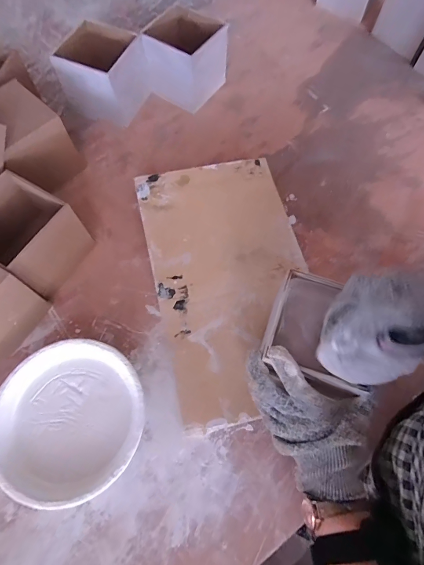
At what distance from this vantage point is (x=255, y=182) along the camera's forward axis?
1.867 feet

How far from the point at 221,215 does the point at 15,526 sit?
485mm

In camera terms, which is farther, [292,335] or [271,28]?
[271,28]

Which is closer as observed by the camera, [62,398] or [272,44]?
[62,398]

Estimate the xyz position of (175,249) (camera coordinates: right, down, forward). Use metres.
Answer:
(-0.056, -0.051, 0.512)

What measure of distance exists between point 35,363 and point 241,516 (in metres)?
0.302

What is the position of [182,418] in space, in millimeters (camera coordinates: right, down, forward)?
(-38, 174, 422)

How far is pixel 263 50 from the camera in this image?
71.8 cm

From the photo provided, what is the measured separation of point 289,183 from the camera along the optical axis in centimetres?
57.4

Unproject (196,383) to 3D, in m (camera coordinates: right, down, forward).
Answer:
(-0.021, 0.135, 0.443)

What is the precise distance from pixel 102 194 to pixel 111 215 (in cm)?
4.4

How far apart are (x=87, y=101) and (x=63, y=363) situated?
1.510 feet

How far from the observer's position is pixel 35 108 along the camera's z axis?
491 millimetres

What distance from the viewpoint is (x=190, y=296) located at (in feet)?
1.601

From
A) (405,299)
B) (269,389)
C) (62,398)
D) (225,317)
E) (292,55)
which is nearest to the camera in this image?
(405,299)

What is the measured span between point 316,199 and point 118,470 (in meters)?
0.492

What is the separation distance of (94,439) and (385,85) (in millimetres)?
811

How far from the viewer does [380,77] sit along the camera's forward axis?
0.676 meters

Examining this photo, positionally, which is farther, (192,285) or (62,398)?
(192,285)

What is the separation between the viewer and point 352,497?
315 mm

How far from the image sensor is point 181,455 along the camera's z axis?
0.407 meters

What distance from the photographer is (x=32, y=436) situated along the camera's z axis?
0.381 meters

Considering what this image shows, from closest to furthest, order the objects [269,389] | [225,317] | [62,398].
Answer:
[269,389] < [62,398] < [225,317]
